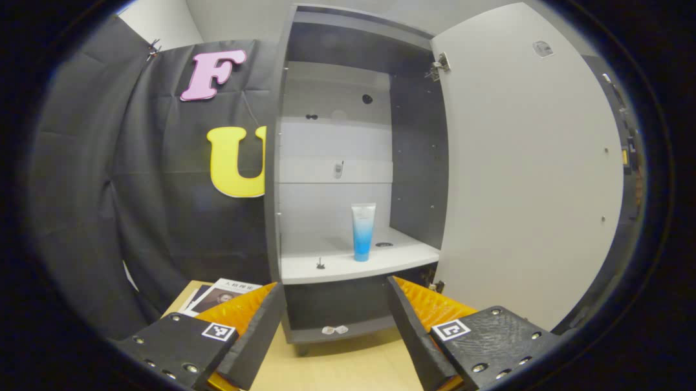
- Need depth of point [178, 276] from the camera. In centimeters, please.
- 62.9 centimeters
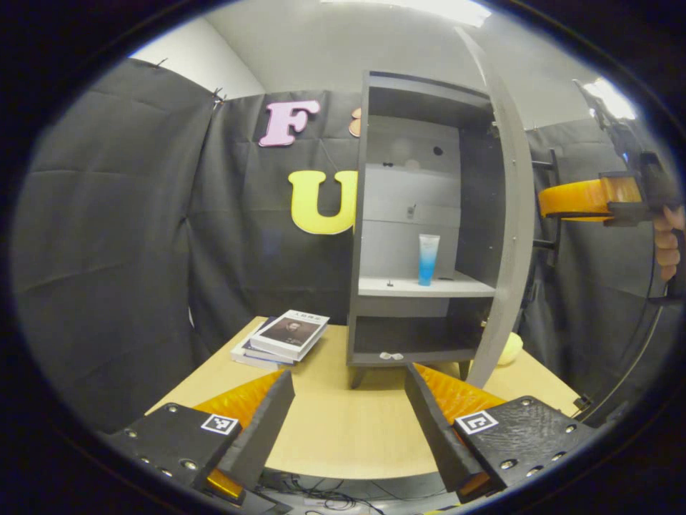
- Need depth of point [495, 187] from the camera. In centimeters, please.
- 51.9 centimeters
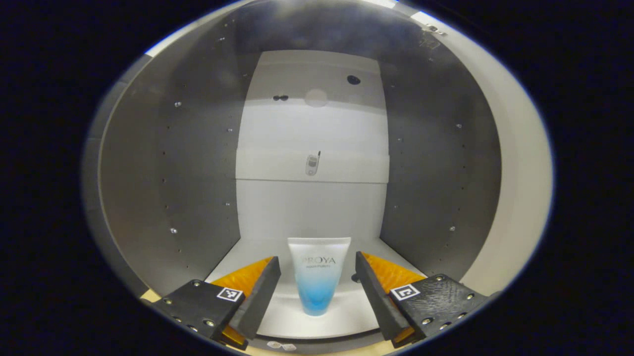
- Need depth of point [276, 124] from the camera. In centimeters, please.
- 35.4 centimeters
